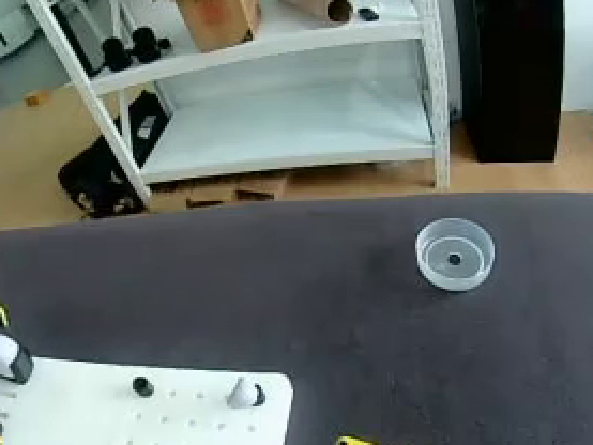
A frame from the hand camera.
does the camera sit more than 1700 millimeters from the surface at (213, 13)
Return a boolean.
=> False
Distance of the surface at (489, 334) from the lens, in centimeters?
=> The camera is 28.2 centimeters from the surface at (489, 334).
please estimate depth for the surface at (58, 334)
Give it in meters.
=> The camera is 0.346 meters from the surface at (58, 334).
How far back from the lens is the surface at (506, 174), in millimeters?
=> It's 1516 millimeters away.
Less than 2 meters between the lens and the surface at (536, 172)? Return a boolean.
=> True
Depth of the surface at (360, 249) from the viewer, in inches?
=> I'd estimate 14.1 inches.
